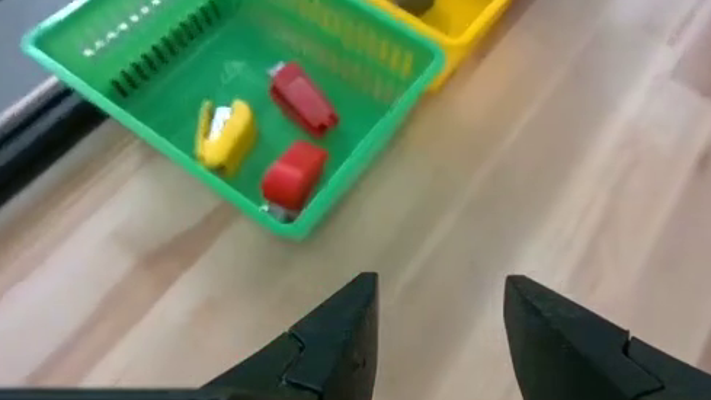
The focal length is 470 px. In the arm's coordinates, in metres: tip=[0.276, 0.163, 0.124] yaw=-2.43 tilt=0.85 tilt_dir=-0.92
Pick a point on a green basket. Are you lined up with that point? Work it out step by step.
Green basket: at (368, 37)
Going straight down, the gripper lands at: (406, 388)
Gap right in the picture ≈ -0.023 m
Gap up in the picture ≈ 0.157 m
Picture right, in the arm's axes = (cos(yaw), sin(yaw)) = (cos(-2.43), sin(-2.43)) = (-0.757, -0.653)
Picture up, in the arm's axes = (-sin(yaw), cos(yaw)) = (0.653, -0.757)
Move = gap right * picture right + gap up * picture up = -0.023 * (-0.757, -0.653) + 0.157 * (0.653, -0.757) = (0.120, -0.104) m
New position = tip + move = (0.276, 0.163) + (0.120, -0.104) = (0.396, 0.059) m
Length of the move = sqrt(0.120^2 + (-0.104)^2) = 0.159 m
Lined up (within 0.02 m)? 0.159 >= 0.02, so no
